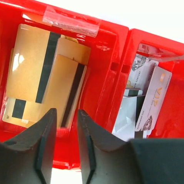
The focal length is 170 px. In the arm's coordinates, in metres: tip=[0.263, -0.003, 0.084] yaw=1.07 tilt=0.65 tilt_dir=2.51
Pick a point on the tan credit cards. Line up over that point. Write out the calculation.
Tan credit cards: pixel (31, 72)
Where the gripper would land: (62, 95)
Offset right in the image ≈ -0.036 m
Offset up in the image ≈ 0.028 m
Image right, in the arm's axes = (cos(yaw), sin(yaw)) = (cos(1.07), sin(1.07)) = (0.480, 0.877)
Image up, in the arm's axes = (-sin(yaw), cos(yaw)) = (-0.877, 0.480)
Move = offset right × image right + offset up × image up = -0.036 × (0.480, 0.877) + 0.028 × (-0.877, 0.480) = (-0.042, -0.018) m
Target = tip + move = (0.263, -0.003) + (-0.042, -0.018) = (0.221, -0.021) m
Distance to move = √((-0.042)² + (-0.018)²) = 0.046 m
Lined up before moving (within 0.02 m)? 0.046 ≥ 0.02, so no
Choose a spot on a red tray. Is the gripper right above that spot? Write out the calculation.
Red tray: pixel (123, 50)
Where the gripper would land: (62, 95)
Offset right in the image ≈ 0.049 m
Offset up in the image ≈ 0.054 m
Image right, in the arm's axes = (cos(yaw), sin(yaw)) = (cos(1.07), sin(1.07)) = (0.480, 0.877)
Image up, in the arm's axes = (-sin(yaw), cos(yaw)) = (-0.877, 0.480)
Move = offset right × image right + offset up × image up = 0.049 × (0.480, 0.877) + 0.054 × (-0.877, 0.480) = (-0.024, 0.069) m
Target = tip + move = (0.263, -0.003) + (-0.024, 0.069) = (0.239, 0.066) m
Distance to move = √((-0.024)² + 0.069²) = 0.073 m
Lined up (within 0.02 m)? 0.073 ≥ 0.02, so no
